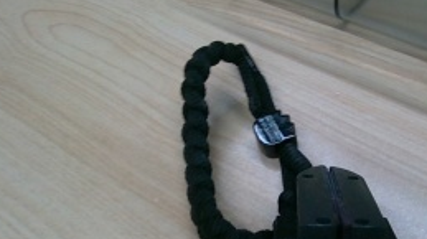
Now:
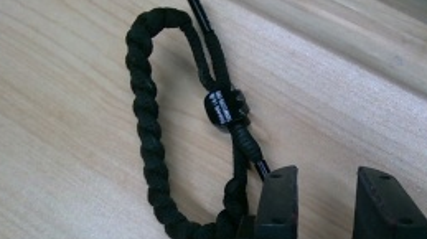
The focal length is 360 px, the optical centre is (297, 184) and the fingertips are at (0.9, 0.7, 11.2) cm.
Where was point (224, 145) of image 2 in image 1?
[268, 168]
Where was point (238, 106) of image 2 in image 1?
[287, 128]
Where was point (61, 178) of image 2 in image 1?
[92, 197]
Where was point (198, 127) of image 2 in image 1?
[243, 153]
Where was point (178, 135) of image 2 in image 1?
[222, 160]
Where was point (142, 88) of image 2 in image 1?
[195, 107]
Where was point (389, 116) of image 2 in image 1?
out of view
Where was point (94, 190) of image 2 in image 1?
[125, 208]
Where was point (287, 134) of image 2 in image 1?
[333, 159]
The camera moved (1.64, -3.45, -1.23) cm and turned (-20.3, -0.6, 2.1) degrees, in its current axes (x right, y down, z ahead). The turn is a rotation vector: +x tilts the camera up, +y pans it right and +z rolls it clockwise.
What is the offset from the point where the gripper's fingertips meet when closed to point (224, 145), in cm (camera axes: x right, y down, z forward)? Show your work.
Match in image 1: (268, 168)
Lens distortion: small
Without the rotation = (268, 168) rotated by (20.3, 0.6, -2.1) degrees = (266, 34)
Shift in y = 34 - 145 = -111 px
Pixels from centre = 34 - 184 = -150 px
Depth = (focal length · move down - pixels from centre · move ahead) / shift = (360 · (-3.45) - (-150) · (-1.23)) / (-111) = (-1242 - 184.5) / (-111) = -1426.5 / (-111) = 12.9 cm
Right of the camera = (x - centre x) · depth / focal length = (224 - 297) · 12.9 / 360 = -2.6 cm
Down from the camera = (y - centre y) · depth / focal length = (145 - 184) · 12.9 / 360 = -1.4 cm
Offset = (right, down, depth) - fingertips = (-2.6, -1.4, 12.9) - (0.9, 0.7, 11.2) = (-3.5, -2.1, 1.7) cm
Would the fingertips close on that exact spot? no
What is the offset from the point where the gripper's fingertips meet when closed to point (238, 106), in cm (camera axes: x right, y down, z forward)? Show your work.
Match in image 1: (287, 128)
Lens distortion: small
Without the rotation = (287, 128) rotated by (20.3, 0.6, -2.1) degrees = (285, -16)
Shift in y = -16 - 106 = -122 px
Pixels from centre = -16 - 184 = -200 px
Depth = (focal length · move down - pixels from centre · move ahead) / shift = (360 · (-3.45) - (-200) · (-1.23)) / (-122) = (-1242 - 246) / (-122) = -1488 / (-122) = 12.2 cm
Right of the camera = (x - centre x) · depth / focal length = (238 - 297) · 12.2 / 360 = -2.0 cm
Down from the camera = (y - centre y) · depth / focal length = (106 - 184) · 12.2 / 360 = -2.6 cm
Offset = (right, down, depth) - fingertips = (-2.0, -2.6, 12.2) - (0.9, 0.7, 11.2) = (-2.9, -3.3, 1.0) cm
Would the fingertips close on that exact spot? no
